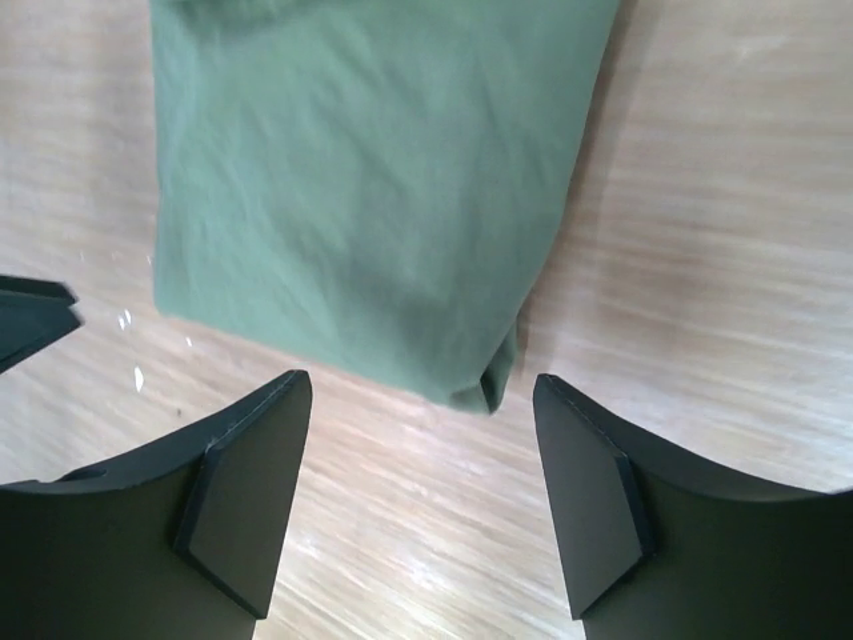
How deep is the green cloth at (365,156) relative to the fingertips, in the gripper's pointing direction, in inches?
approximately 4.0 in
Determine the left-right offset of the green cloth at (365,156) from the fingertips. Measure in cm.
left 2.3 cm
